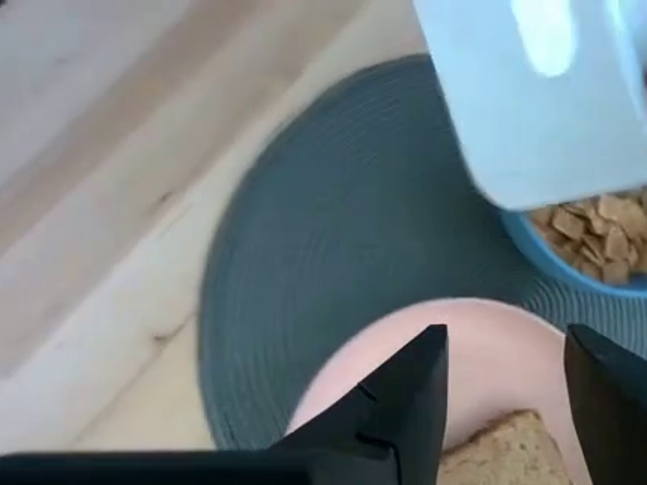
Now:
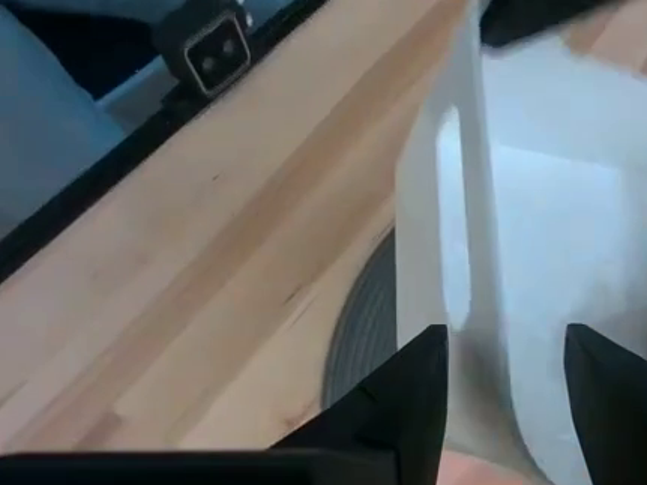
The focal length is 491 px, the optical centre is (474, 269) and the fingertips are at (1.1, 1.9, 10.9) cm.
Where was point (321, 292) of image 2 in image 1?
[198, 198]
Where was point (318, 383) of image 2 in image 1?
[195, 297]
